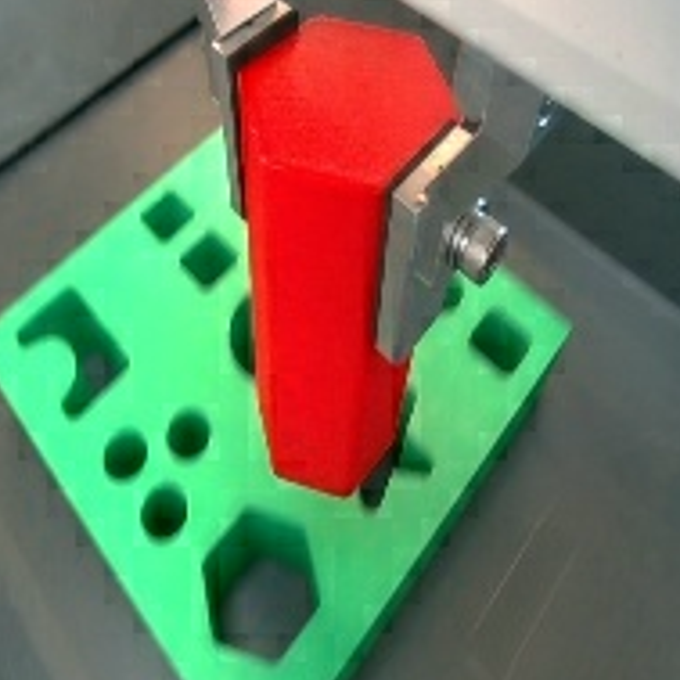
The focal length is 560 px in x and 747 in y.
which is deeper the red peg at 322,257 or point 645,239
point 645,239
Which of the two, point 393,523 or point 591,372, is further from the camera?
point 591,372
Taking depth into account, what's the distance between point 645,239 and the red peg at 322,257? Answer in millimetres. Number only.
324
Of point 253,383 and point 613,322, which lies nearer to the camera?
point 253,383
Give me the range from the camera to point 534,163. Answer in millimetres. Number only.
408
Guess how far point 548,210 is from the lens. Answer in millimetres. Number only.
415
